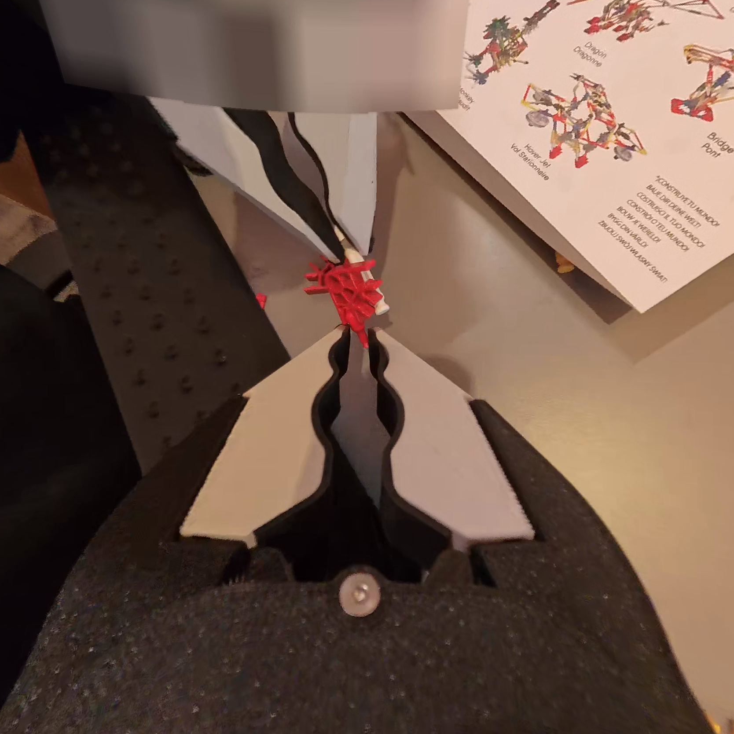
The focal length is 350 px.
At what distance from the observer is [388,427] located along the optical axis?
0.361 ft

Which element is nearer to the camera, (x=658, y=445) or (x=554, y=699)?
(x=554, y=699)

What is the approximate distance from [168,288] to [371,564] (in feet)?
0.579

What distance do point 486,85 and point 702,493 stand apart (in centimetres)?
17.9

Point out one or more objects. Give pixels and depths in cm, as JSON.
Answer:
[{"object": "small red fan-shaped connector", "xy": [347, 293], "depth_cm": 13.9}]

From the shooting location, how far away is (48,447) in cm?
19.9

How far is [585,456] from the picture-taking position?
139 mm

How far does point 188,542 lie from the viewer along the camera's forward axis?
0.201ft

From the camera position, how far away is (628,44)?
0.138m

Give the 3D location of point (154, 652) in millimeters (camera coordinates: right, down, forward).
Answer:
(-27, 37, 45)

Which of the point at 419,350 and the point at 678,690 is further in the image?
the point at 419,350

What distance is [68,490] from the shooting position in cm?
19.5

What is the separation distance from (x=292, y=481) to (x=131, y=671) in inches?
1.38

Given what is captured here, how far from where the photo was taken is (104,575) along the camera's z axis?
0.184ft

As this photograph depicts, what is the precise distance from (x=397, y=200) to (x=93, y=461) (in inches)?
9.12

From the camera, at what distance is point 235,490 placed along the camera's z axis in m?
0.070

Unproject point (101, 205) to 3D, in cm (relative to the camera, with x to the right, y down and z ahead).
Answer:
(-17.3, -10.5, 22.6)

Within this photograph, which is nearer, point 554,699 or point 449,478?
point 554,699
